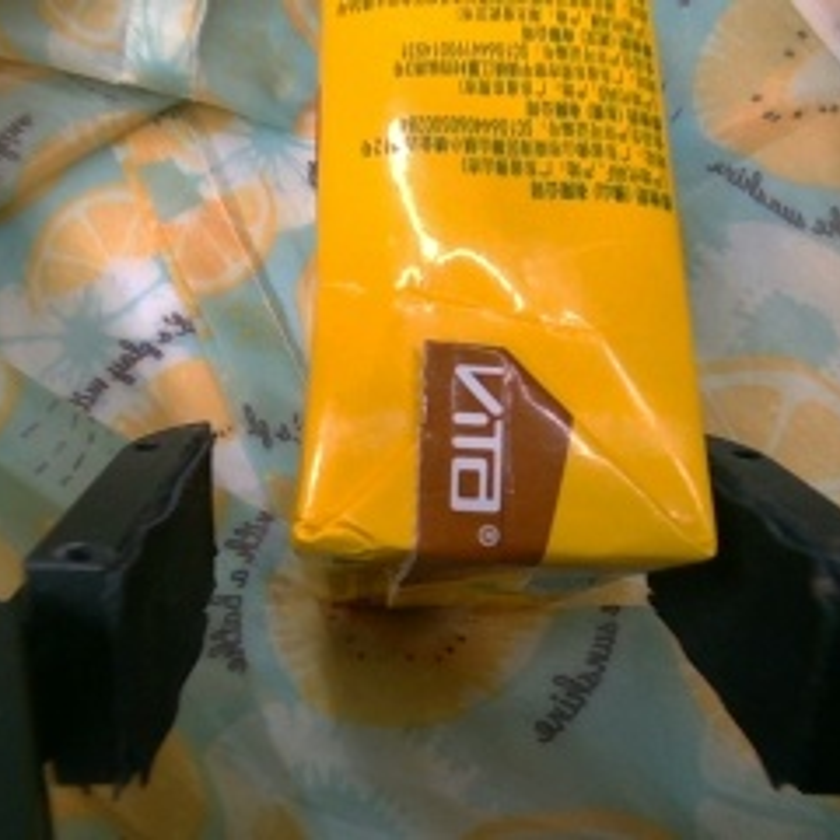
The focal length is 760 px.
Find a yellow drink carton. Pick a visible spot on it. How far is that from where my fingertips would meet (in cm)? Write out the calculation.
Where the fingertips would meet: at (419, 464), depth ≈ 11.2 cm
Yellow drink carton: at (495, 264), depth ≈ 7.8 cm
Forward = object depth − fingertip depth = 7.8 − 11.2 = -3.4 cm
Right of the fingertips ≈ 0.5 cm
Down from the fingertips ≈ -2.3 cm
Total distance = √(forward² + right² + down²) = √((-3.4)² + 0.5² + (-2.3)²) = 4.1 cm
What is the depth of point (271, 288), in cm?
14.9
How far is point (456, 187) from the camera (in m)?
0.081
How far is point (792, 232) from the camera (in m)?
0.136
